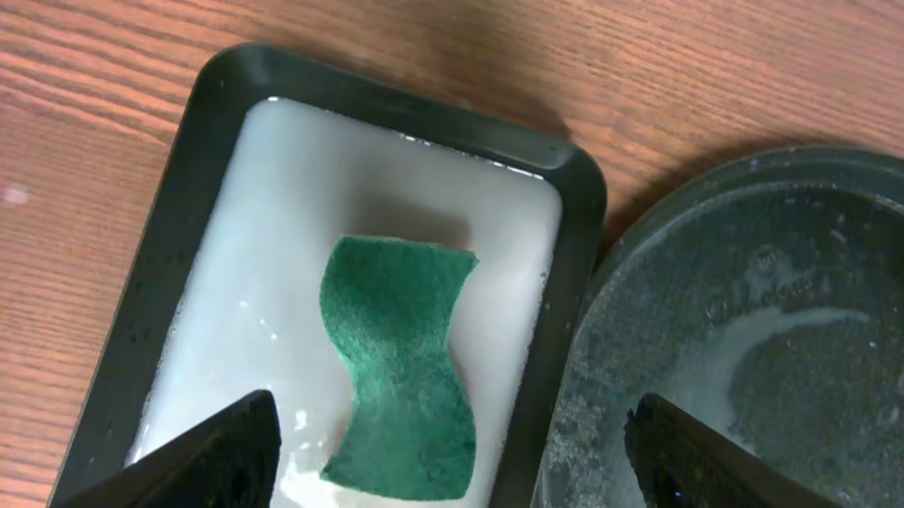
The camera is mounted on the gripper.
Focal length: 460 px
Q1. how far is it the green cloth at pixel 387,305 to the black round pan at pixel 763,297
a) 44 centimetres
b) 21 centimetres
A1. b

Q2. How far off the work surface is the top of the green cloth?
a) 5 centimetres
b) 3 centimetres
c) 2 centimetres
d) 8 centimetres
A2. b

